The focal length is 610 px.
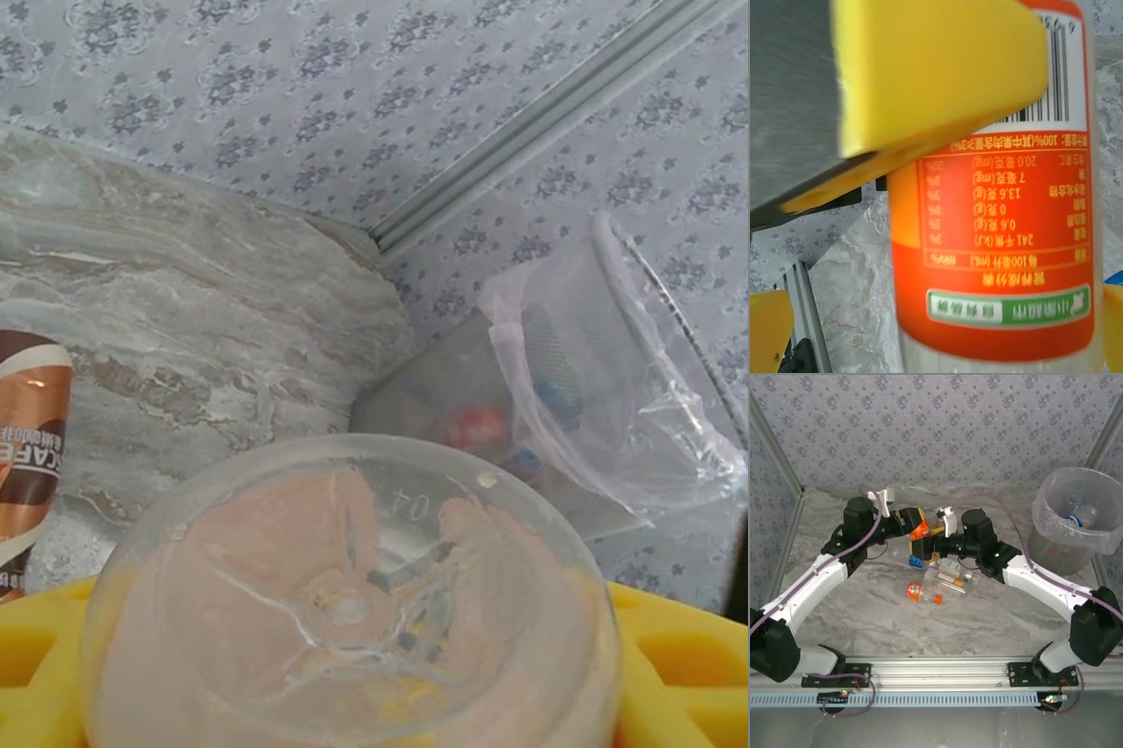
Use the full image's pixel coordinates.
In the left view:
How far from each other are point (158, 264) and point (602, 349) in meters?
0.352

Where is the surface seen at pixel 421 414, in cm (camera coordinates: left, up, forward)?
(-4.2, -3.6, 56.0)

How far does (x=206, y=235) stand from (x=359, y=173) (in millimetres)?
241

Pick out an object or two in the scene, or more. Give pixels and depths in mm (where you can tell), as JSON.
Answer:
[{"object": "big see-through round bin", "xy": [583, 391]}, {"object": "grey flowery wall", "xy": [227, 80], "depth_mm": 521}, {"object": "clear round plastic bottle", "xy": [349, 609]}, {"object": "grey marble-look table", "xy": [149, 265], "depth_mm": 491}, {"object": "metal strip", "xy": [533, 136], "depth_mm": 759}]

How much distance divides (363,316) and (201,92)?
0.298 m

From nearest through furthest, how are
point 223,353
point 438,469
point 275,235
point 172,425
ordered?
point 438,469 < point 172,425 < point 223,353 < point 275,235

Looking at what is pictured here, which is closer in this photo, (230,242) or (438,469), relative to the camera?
(438,469)

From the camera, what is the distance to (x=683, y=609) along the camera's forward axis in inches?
2.97

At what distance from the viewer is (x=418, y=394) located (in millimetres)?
570

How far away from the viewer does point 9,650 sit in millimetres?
64

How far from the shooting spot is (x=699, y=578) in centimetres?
66.9

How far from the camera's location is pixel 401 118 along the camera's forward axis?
2.187 ft

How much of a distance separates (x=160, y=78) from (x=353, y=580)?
526mm

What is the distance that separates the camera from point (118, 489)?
0.381m

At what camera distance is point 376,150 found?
702 millimetres

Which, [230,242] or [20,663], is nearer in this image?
[20,663]

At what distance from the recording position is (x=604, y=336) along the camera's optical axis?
0.424 m

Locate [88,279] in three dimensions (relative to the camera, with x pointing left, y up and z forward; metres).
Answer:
(0.211, 0.070, 0.439)
